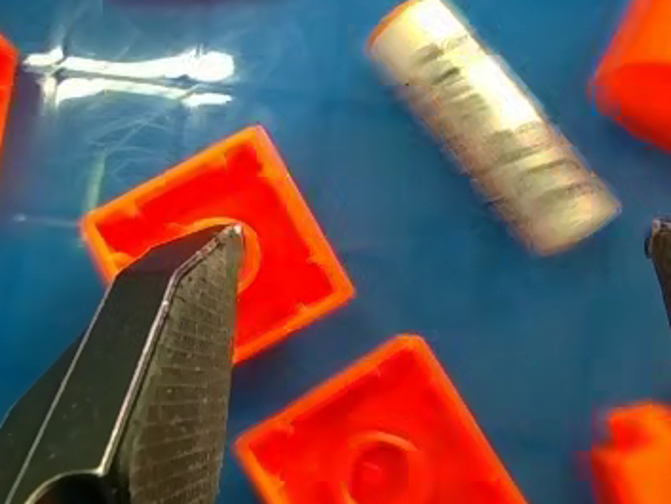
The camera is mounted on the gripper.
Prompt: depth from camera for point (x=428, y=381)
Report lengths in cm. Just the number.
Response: 11.4

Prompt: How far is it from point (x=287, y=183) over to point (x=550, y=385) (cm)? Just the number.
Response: 5.4

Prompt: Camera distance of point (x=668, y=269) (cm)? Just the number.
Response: 9.9

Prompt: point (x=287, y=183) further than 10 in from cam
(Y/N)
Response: N

